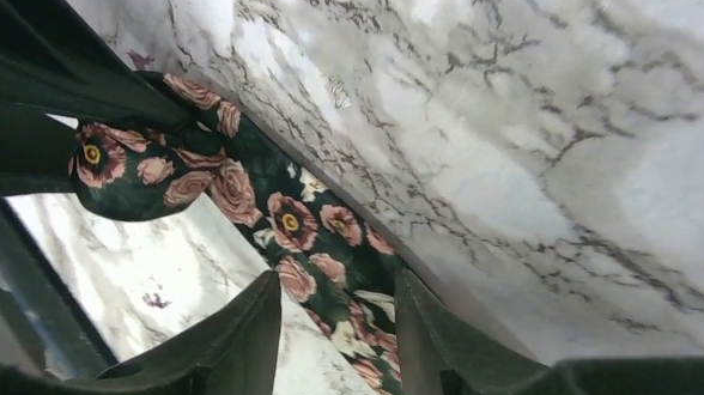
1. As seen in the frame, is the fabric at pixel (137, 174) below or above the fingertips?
Above.
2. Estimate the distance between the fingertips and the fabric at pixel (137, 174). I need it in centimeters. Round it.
8 cm.
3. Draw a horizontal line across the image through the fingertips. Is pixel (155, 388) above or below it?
Below.
